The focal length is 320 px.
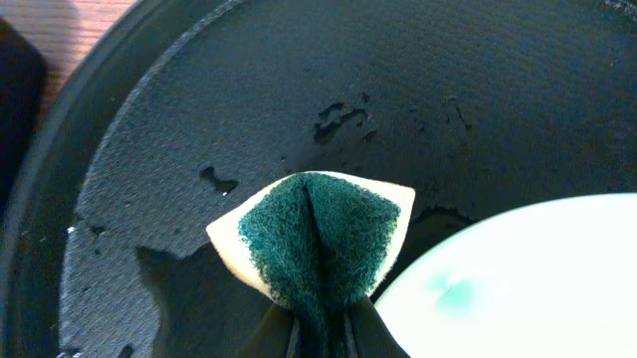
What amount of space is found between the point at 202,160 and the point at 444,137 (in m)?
0.117

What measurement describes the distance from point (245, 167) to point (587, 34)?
18.0 cm

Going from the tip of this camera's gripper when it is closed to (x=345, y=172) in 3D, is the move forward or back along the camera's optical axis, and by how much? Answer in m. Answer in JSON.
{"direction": "forward", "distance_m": 0.056}

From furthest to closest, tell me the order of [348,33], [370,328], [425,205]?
1. [348,33]
2. [425,205]
3. [370,328]

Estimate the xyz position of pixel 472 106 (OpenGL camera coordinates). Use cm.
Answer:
(7.2, 3.5, -15.5)

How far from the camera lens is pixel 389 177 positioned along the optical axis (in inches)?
5.90

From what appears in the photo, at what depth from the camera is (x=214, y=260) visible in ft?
0.482

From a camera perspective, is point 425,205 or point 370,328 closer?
point 370,328

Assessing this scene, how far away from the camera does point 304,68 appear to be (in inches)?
6.47

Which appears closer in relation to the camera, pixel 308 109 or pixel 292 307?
pixel 292 307

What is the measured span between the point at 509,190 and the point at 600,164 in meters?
0.043

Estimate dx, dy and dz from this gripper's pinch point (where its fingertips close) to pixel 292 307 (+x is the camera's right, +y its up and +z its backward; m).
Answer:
(-0.006, 0.004, 0.020)

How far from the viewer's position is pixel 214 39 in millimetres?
171

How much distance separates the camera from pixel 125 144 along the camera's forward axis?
0.530 ft

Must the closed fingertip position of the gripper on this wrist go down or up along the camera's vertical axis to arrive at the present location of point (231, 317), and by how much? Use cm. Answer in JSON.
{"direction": "down", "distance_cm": 2.7}

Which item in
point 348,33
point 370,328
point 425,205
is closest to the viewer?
point 370,328

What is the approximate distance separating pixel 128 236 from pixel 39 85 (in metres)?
0.100

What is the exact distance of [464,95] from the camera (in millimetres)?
156

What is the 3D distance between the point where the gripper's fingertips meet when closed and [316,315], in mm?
20

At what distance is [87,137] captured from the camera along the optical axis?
6.22 inches

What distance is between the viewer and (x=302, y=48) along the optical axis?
0.167 m

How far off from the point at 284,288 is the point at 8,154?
0.165 meters

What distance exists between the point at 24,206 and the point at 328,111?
0.145 m

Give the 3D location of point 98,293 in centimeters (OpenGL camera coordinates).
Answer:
(-10.2, -5.2, -14.6)

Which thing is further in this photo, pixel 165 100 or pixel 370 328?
pixel 165 100

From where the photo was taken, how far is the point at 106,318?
144 mm

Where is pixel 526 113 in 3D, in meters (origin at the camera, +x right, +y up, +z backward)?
(0.097, 0.031, -0.152)
